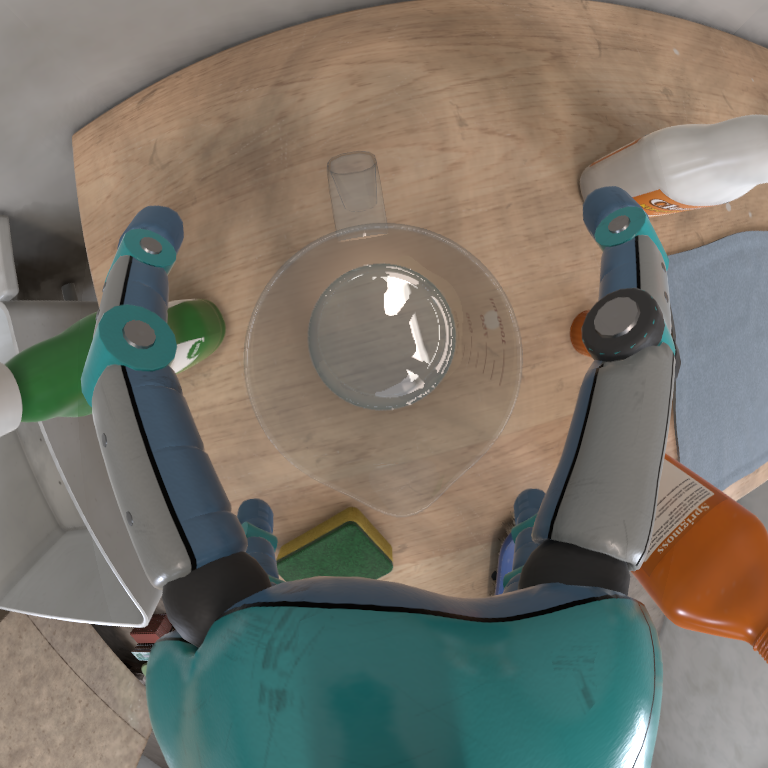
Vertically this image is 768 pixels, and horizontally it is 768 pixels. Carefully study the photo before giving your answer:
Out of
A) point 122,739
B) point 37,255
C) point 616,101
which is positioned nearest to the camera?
point 616,101

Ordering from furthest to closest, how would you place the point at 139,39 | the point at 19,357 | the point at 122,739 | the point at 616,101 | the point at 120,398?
the point at 122,739 → the point at 616,101 → the point at 139,39 → the point at 19,357 → the point at 120,398

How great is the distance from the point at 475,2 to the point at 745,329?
43.3cm

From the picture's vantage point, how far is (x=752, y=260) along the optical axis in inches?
10.96

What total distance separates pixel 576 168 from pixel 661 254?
0.275m

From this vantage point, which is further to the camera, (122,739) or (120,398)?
(122,739)

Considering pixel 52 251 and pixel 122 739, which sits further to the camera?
pixel 122 739

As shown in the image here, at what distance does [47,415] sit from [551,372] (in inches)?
13.64

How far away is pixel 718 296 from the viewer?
289 mm

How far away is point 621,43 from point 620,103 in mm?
83

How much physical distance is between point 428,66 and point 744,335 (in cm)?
42.2

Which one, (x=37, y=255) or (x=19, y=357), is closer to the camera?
(x=19, y=357)

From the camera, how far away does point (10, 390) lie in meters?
0.104

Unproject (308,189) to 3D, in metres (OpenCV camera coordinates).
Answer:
(-0.059, -0.151, 0.273)

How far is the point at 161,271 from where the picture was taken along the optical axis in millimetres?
69

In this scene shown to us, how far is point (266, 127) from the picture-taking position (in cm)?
25.9

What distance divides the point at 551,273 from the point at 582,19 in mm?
281

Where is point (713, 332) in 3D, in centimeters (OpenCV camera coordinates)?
(33.9, -5.3, 29.8)

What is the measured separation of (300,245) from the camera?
28.4 cm

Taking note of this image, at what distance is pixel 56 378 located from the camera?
12.9 cm

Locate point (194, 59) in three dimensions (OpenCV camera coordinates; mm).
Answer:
(-171, -294, 236)

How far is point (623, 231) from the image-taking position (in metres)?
0.066

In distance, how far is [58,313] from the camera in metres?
0.402
